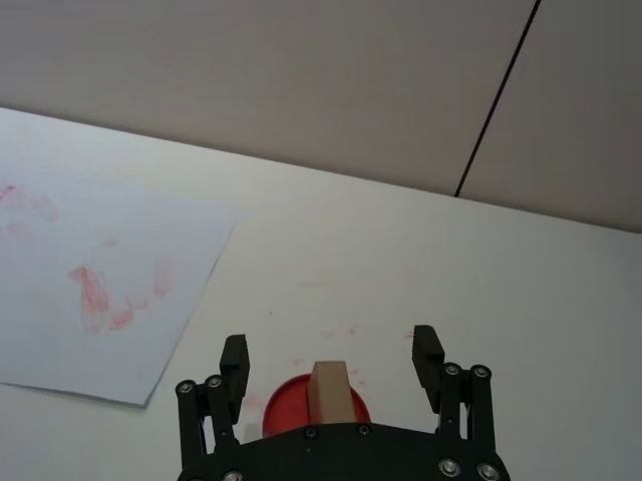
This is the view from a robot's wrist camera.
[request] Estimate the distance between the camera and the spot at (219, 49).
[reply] 41.2 cm
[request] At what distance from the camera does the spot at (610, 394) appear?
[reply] 31.1 cm
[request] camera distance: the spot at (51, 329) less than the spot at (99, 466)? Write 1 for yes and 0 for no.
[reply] 0
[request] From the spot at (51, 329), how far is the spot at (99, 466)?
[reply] 10.4 cm
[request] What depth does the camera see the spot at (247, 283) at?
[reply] 32.9 cm
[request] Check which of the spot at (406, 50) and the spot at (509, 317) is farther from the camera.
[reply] The spot at (406, 50)
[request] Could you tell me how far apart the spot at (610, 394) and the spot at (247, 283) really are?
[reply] 30.6 cm
